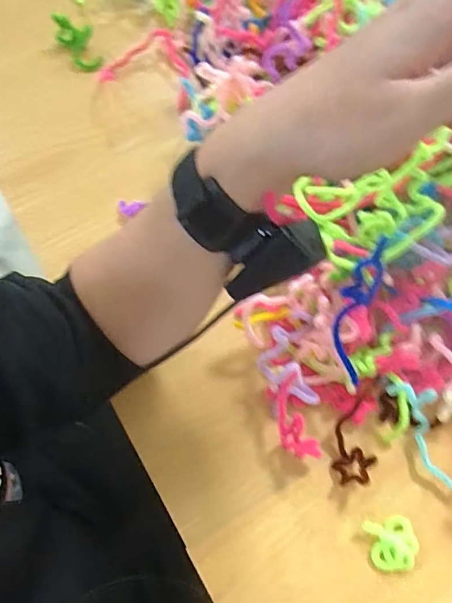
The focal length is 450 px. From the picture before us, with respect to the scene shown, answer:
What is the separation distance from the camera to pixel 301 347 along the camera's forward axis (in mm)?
418

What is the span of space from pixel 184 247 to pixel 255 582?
281mm

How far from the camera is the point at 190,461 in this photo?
1.304 ft

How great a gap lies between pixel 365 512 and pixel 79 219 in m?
0.426

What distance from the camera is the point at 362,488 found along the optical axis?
1.271ft

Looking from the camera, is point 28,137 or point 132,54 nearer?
point 28,137

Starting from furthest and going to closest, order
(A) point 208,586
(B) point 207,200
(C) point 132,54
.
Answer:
(C) point 132,54 > (A) point 208,586 > (B) point 207,200

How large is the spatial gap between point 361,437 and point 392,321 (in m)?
0.112

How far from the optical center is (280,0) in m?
0.599

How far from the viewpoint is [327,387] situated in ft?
1.349

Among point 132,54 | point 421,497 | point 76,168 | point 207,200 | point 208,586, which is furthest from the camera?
point 132,54

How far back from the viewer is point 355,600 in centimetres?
35.1

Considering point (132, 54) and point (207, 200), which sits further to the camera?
point (132, 54)

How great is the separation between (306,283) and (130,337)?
0.164 metres

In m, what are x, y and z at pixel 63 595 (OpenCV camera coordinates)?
(-0.107, 0.193, 0.279)

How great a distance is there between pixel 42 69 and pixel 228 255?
51.7 centimetres

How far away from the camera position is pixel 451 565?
0.367 meters

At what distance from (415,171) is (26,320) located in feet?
1.092

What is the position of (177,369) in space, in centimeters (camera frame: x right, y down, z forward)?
(-4.6, 6.7, 43.2)

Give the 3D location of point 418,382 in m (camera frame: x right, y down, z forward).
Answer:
(0.183, 0.077, 0.417)

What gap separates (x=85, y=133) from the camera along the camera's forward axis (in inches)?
22.83

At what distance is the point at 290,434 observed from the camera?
0.383 meters

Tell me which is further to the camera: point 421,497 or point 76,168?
point 76,168
